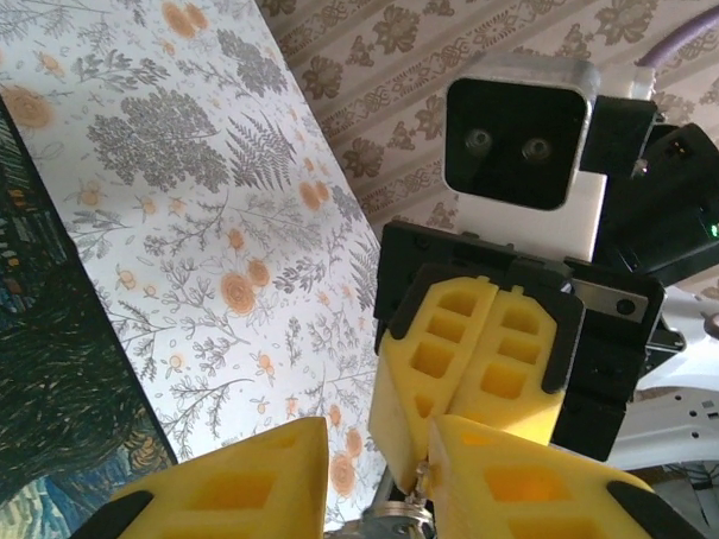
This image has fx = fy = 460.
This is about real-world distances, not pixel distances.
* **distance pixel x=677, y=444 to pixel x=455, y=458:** 442 millimetres.
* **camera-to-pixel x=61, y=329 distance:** 191 millimetres.
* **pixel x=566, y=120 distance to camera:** 130 millimetres.
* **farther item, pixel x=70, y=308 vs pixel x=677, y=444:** Pixel x=677, y=444.
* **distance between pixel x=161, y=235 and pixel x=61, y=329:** 186 millimetres.
